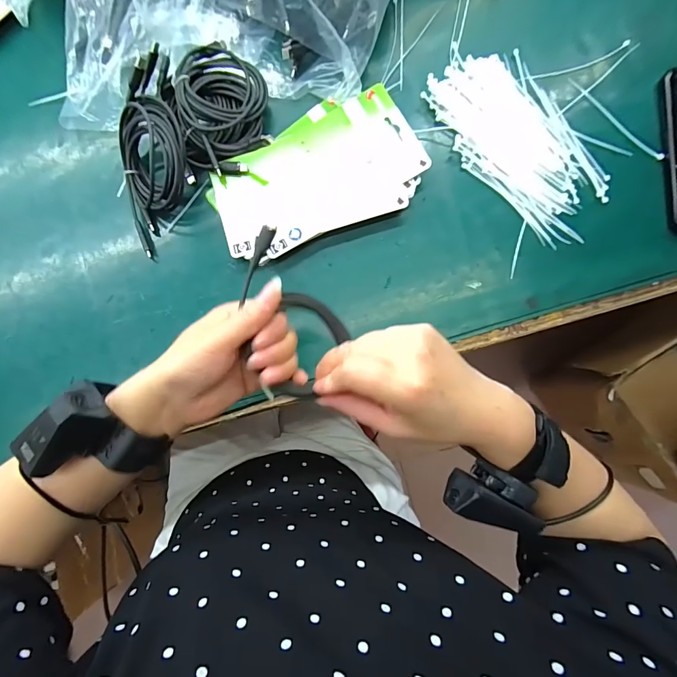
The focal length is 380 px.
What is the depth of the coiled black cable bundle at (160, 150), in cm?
38.0
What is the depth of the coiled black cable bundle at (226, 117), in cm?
37.3
